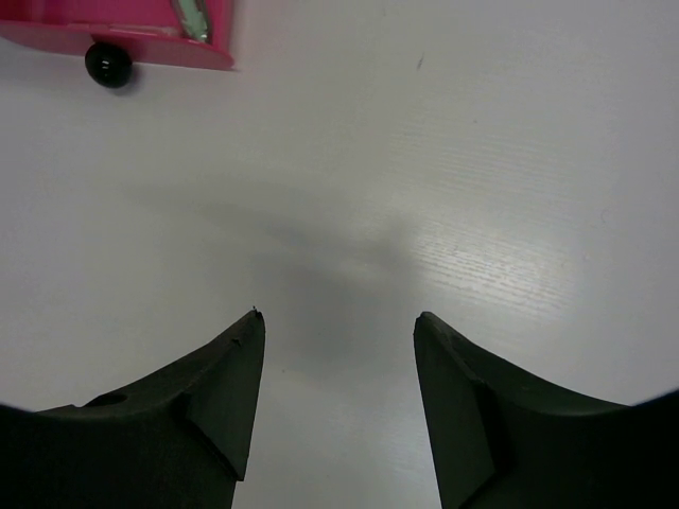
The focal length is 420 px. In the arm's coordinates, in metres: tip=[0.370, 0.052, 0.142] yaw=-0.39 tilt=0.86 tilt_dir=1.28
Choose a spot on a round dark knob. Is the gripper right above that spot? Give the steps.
Round dark knob: at (107, 63)
Going straight down, the gripper lands at: (368, 289)
Gap right in the picture ~ -0.176 m
Gap up in the picture ~ 0.160 m
Picture right, in the arm's axes = (cos(yaw), sin(yaw)) = (cos(-0.39), sin(-0.39)) = (0.925, -0.380)
Picture up, in the arm's axes = (-sin(yaw), cos(yaw)) = (0.380, 0.925)
Move = gap right * picture right + gap up * picture up = -0.176 * (0.925, -0.380) + 0.160 * (0.380, 0.925) = (-0.102, 0.215) m
New position = tip + move = (0.370, 0.052) + (-0.102, 0.215) = (0.268, 0.267) m
Distance to move = sqrt((-0.102)**2 + 0.215**2) = 0.238 m
Lined up (within 0.02 m)? 0.238 >= 0.02, so no
